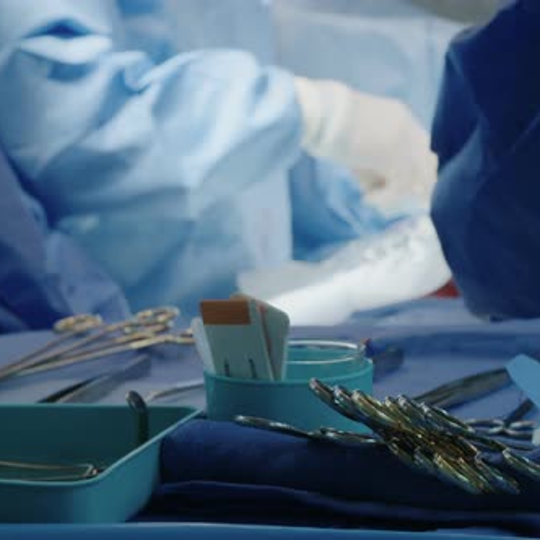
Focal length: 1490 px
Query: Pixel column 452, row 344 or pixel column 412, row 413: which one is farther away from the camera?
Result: pixel column 452, row 344
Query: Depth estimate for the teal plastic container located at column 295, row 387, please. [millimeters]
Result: 707
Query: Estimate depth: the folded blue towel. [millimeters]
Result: 661
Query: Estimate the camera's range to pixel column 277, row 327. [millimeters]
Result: 702
